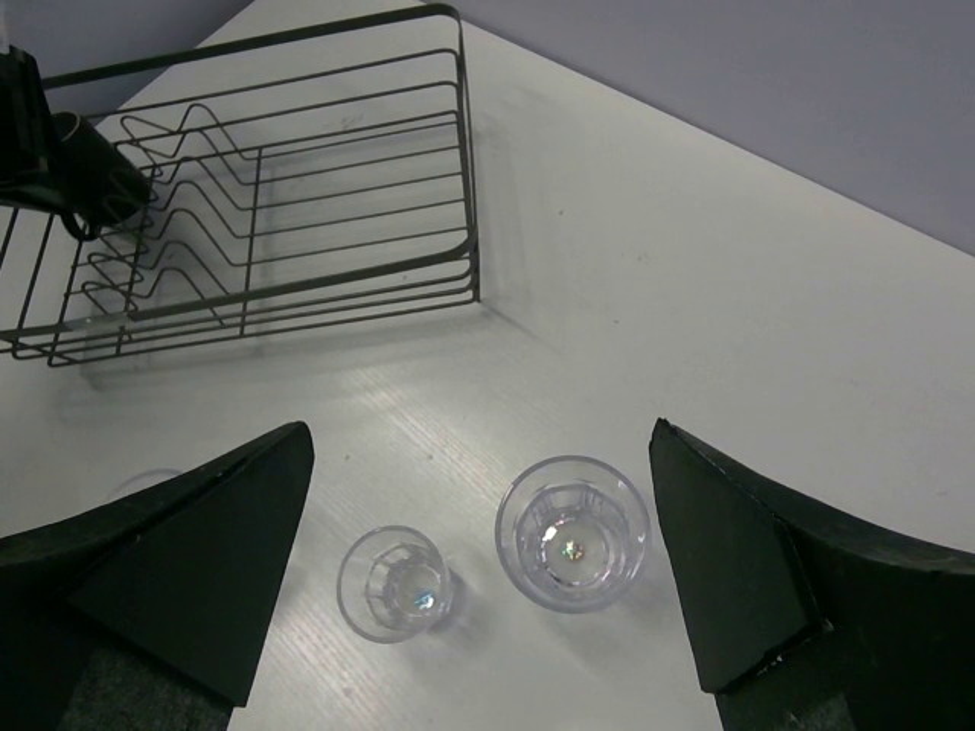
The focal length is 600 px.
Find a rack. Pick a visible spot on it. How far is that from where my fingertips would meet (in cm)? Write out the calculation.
Where the fingertips would meet: at (478, 436), depth ≈ 14.9 cm
Rack: at (313, 204), depth ≈ 55.3 cm
Ahead = object depth - fingertip depth = 55.3 - 14.9 = 40.4 cm
Right of the fingertips ≈ -16.8 cm
Down from the fingertips ≈ -16.4 cm
Straight-line distance = sqrt(ahead^2 + right^2 + down^2) = sqrt(40.4^2 + (-16.8)^2 + (-16.4)^2) = 46.7 cm
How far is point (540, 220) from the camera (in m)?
0.517
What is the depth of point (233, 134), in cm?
60.9
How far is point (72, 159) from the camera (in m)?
0.489
